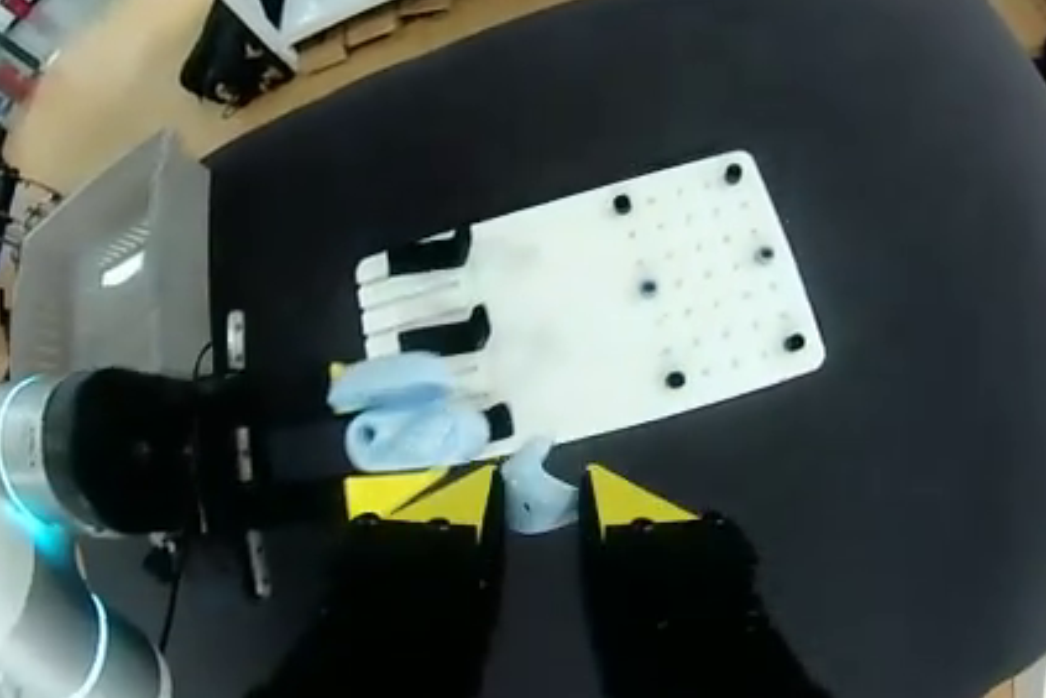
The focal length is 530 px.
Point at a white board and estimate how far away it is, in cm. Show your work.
Location: (584, 352)
Edge pixels: (552, 204), (619, 430)
Size in the image = sqrt((619 - 552)^2 + (430 - 204)^2) = 236 px
Physical size: about 15.6 cm
Distance from the camera = focal length * physical size / size in the image = 530 * 15.6 / 236 = 35.0 cm
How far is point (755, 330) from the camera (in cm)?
31.4
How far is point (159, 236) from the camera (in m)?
0.341
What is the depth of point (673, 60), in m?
0.383
